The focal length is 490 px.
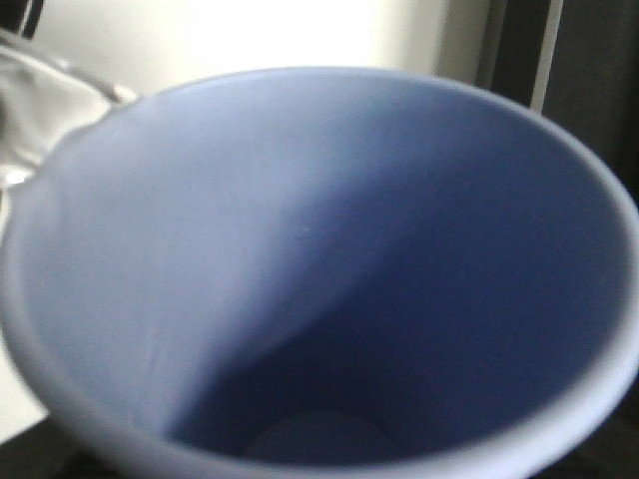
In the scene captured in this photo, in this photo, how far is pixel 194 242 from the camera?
0.098 m

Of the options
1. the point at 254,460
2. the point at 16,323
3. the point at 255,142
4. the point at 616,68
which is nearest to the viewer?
the point at 16,323

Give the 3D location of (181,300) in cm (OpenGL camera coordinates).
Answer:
(-2.8, -1.4, -9.8)

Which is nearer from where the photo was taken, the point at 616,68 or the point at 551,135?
the point at 551,135

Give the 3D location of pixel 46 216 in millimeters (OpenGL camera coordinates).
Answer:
(-40, 2, -70)

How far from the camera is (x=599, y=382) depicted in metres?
0.053

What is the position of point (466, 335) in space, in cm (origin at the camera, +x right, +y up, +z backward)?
(2.9, -2.1, -9.8)

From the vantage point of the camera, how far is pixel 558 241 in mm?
76

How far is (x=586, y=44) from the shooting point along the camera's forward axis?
291mm

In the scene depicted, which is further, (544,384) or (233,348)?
(233,348)

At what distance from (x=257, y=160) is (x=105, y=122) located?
0.031 m

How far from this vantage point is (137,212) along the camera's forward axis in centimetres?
8.7

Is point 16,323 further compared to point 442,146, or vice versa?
point 442,146

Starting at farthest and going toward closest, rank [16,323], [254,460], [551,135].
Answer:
1. [254,460]
2. [551,135]
3. [16,323]

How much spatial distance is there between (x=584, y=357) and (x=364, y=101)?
0.200 ft

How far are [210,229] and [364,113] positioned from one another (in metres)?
0.040

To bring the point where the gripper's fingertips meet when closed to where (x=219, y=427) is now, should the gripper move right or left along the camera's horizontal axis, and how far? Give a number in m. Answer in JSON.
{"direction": "left", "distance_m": 0.023}

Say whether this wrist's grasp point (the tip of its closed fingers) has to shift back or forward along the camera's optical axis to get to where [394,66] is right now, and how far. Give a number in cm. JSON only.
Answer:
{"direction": "forward", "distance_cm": 22.8}

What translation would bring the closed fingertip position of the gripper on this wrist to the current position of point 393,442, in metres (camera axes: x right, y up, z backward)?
(0.018, -0.024, -0.012)

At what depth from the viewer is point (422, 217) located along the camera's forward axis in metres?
0.105

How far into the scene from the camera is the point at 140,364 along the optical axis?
3.42 inches

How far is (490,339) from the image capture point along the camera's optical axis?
0.300ft

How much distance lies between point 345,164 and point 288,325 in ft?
0.148

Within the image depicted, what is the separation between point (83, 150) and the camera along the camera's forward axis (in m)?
0.077

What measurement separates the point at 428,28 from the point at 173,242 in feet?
0.995

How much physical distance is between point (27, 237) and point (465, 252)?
7.6cm

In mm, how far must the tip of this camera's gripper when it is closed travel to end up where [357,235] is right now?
31
